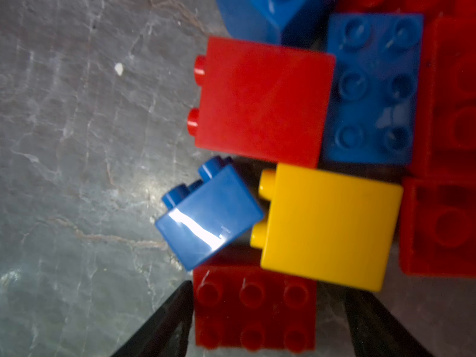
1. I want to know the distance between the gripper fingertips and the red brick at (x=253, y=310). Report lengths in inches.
0.7 inches.
